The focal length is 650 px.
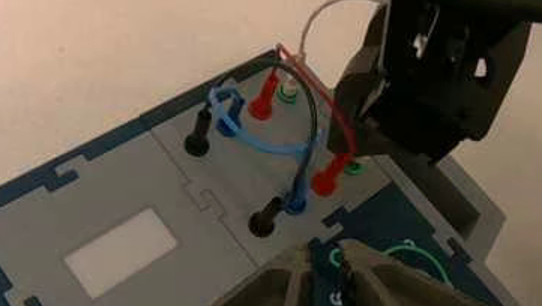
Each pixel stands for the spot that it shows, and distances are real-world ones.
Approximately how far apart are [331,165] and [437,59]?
0.376 feet

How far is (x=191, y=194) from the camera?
339 millimetres

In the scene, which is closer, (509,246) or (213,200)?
(213,200)

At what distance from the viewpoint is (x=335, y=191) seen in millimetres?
363

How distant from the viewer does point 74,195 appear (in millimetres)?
322

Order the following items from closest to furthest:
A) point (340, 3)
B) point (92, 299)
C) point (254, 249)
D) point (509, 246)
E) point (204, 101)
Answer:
1. point (92, 299)
2. point (254, 249)
3. point (204, 101)
4. point (509, 246)
5. point (340, 3)

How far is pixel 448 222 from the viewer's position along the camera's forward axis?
0.374 metres

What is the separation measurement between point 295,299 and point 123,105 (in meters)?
0.370

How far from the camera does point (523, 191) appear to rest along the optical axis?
1.679ft

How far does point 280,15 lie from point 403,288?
451 mm

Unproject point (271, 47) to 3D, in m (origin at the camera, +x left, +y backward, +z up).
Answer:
(0.000, -0.520, 0.084)

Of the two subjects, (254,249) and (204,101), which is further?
(204,101)

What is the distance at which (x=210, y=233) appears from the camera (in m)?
0.331

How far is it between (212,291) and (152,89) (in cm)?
19.8

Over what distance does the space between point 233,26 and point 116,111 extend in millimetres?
125

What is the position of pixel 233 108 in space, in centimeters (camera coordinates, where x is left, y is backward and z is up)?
(2.0, -35.5, 2.4)

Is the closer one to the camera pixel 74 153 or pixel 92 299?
pixel 92 299

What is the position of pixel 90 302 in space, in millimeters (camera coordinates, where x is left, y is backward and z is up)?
(82, -298, -68)

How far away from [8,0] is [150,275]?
0.269 meters

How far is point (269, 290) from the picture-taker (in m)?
0.109

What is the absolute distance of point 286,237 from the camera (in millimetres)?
340

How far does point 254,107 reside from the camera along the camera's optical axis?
37.1cm

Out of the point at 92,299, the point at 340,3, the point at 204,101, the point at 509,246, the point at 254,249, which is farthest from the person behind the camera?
the point at 340,3
